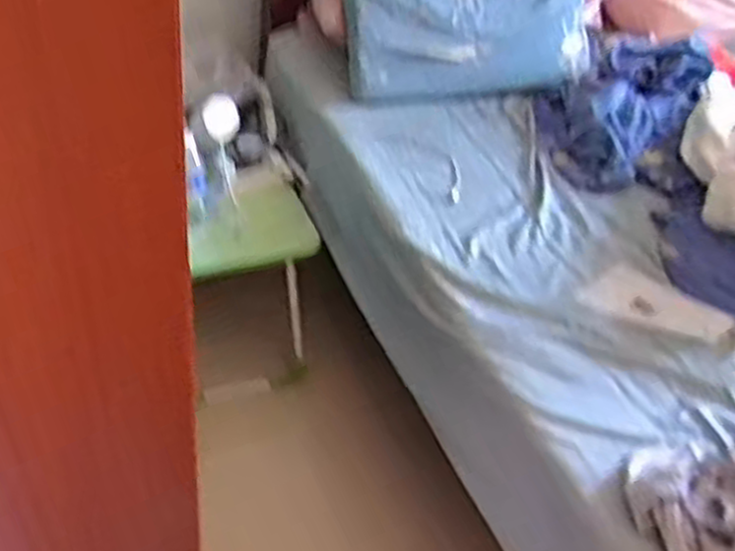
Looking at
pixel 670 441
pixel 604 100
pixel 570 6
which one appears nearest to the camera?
pixel 670 441

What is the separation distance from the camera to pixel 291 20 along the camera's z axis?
6.381 feet

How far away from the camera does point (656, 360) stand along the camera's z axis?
1.207 m

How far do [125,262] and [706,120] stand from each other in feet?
4.295

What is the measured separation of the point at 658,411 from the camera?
1.148 metres

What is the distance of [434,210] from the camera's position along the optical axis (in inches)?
56.74

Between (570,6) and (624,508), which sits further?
(570,6)

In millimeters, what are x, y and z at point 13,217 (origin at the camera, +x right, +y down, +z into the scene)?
(-276, -45, 551)

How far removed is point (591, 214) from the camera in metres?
1.489

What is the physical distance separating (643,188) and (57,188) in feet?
4.126

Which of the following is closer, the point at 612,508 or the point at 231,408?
the point at 612,508

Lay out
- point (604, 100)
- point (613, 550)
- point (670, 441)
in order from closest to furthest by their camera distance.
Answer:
point (613, 550)
point (670, 441)
point (604, 100)

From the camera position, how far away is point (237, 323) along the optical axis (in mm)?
1683

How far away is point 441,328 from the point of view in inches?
47.96

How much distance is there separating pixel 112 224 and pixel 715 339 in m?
0.961

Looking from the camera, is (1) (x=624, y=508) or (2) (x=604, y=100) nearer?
(1) (x=624, y=508)

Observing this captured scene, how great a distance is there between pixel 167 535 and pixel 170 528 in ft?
0.047

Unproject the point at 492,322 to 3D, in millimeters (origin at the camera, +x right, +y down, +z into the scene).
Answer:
(171, 74, 1213)

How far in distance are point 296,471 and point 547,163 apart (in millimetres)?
818

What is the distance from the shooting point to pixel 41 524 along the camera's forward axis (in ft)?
2.638

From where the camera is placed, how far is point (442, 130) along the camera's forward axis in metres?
1.652

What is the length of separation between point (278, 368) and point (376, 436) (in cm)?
25.5

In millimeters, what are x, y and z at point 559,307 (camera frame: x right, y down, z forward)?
(278, 54, 1280)
